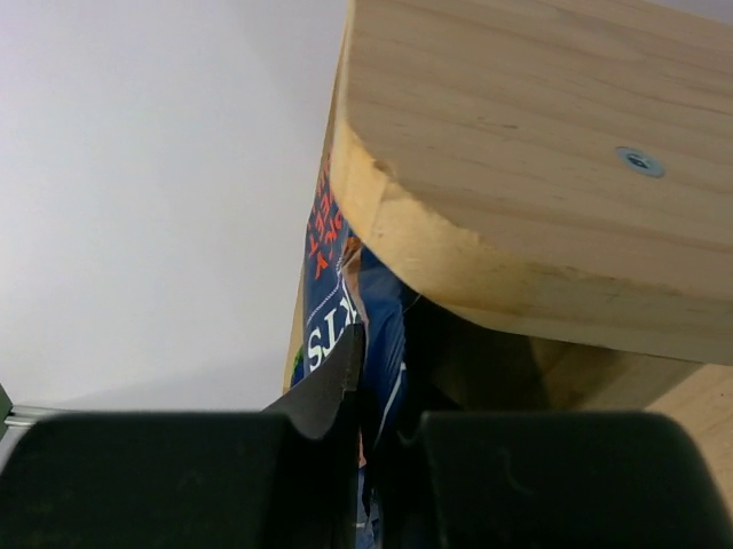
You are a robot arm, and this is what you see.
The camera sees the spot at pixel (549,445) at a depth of 0.032 metres.
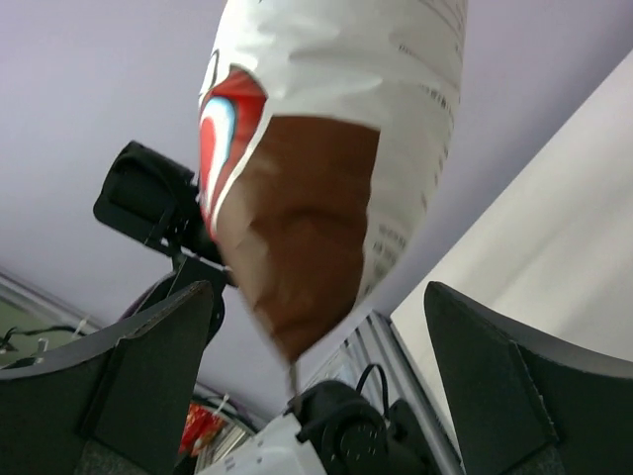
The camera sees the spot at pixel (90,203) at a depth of 0.563 metres.
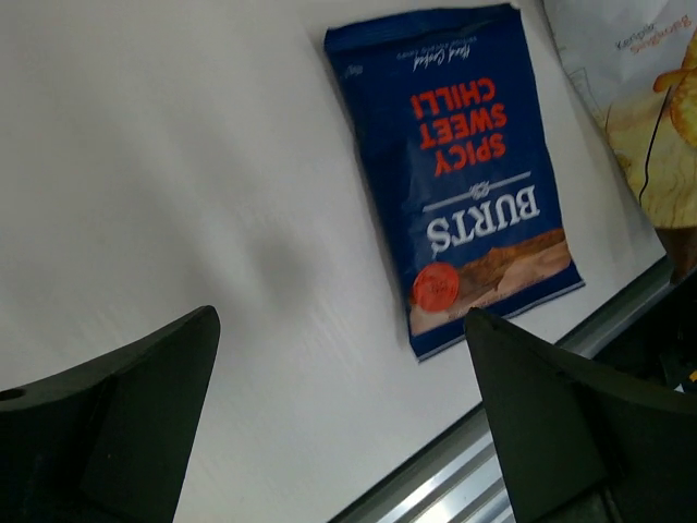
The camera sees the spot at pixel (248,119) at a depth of 0.232 metres.
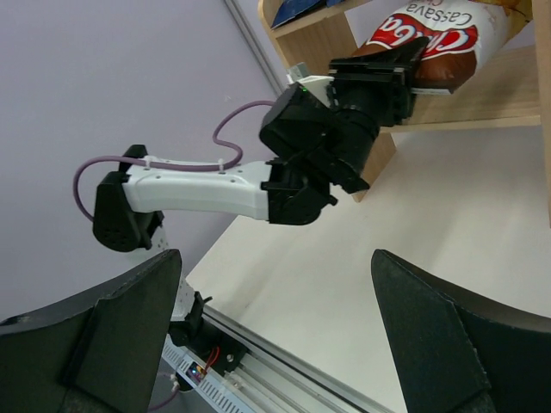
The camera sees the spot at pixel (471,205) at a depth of 0.643 metres.
